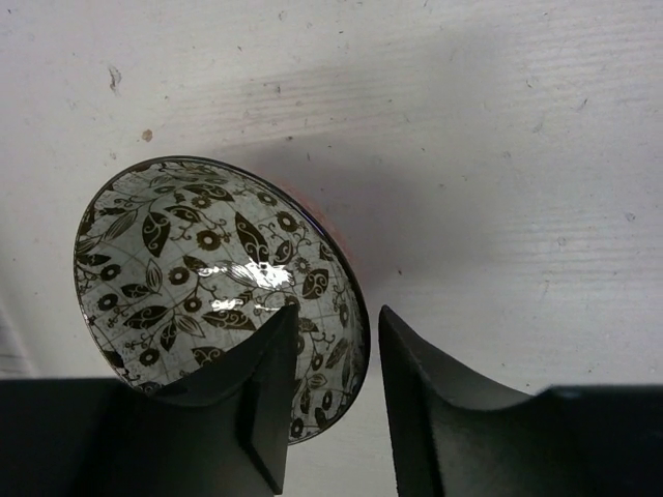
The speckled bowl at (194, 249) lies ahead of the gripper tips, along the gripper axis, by 37 mm.
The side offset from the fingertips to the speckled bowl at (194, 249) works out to 64 mm left.
